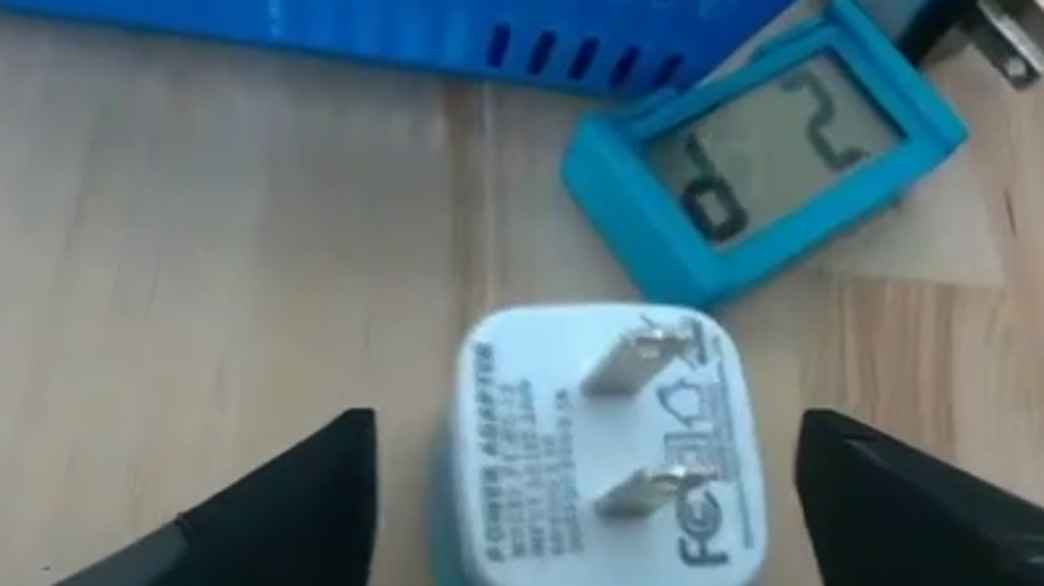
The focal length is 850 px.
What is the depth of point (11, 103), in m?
0.132
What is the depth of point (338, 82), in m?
0.145
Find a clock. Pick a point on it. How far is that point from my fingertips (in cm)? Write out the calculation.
Where the fingertips would meet: at (596, 444), depth ~ 11.0 cm
Clock: at (747, 166), depth ~ 14.0 cm
Forward = object depth - fingertip depth = 14.0 - 11.0 = 3.0 cm
Right of the fingertips ~ 2.8 cm
Down from the fingertips ~ -4.0 cm
Distance = sqrt(forward**2 + right**2 + down**2) = sqrt(3.0**2 + 2.8**2 + (-4.0)**2) = 5.7 cm
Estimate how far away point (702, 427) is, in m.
0.094
